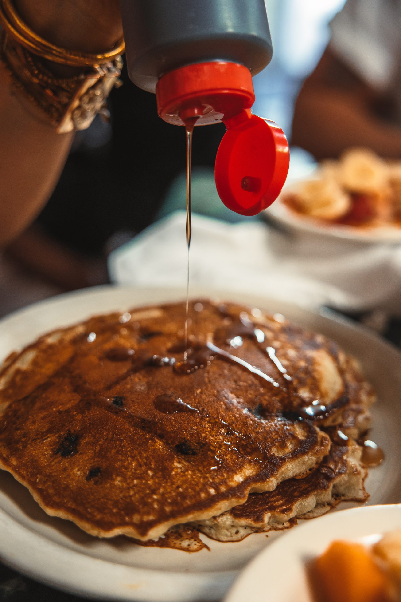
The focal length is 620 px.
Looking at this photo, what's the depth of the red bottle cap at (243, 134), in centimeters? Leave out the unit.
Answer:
23.7
